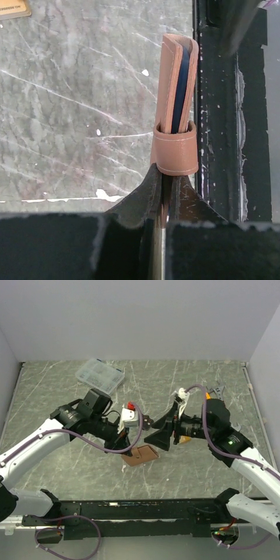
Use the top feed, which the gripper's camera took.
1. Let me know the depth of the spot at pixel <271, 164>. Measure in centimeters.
37.5 cm
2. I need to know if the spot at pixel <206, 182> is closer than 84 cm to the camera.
yes
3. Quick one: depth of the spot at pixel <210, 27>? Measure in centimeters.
38.4 cm
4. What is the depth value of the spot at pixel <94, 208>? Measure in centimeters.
33.1 cm
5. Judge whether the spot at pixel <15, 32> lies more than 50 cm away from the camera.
no
